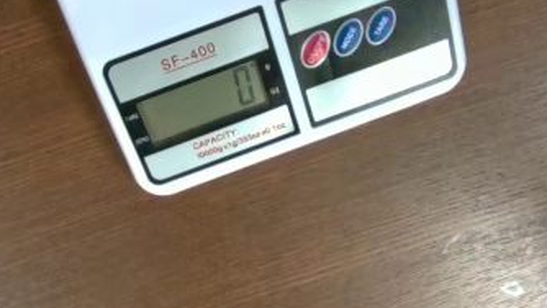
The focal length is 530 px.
how wide the display is (centimetres)?

Approximately 1.8 cm.

how long is the display
Report lengths in centimetres.

I make the display about 5.2 cm.

camera to the display distance pls
Report lengths in centimetres.

About 22.1 cm from the camera.

